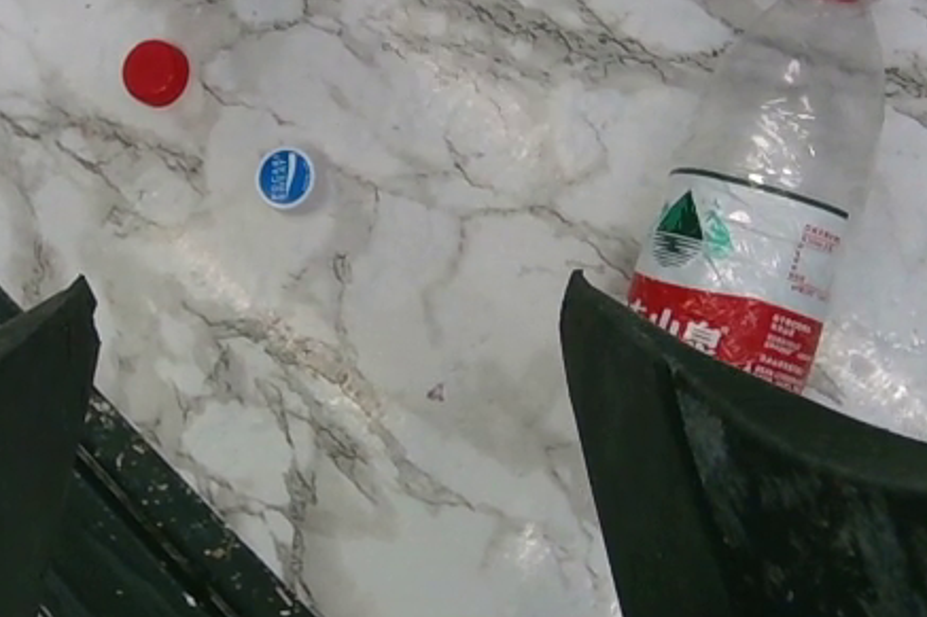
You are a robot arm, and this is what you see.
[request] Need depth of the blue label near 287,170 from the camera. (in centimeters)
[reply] The blue label near 287,170 sits 37.1 cm from the camera.
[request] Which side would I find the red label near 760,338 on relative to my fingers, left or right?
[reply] The side of the gripper that the red label near 760,338 is on is the right.
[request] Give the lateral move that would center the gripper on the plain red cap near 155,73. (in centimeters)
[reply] The off-center distance of the plain red cap near 155,73 from the gripper centerline is 9.2 cm left.
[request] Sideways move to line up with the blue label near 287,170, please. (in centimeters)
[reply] The arm's lateral step to align the jaws with the blue label near 287,170 is 2.6 cm left.
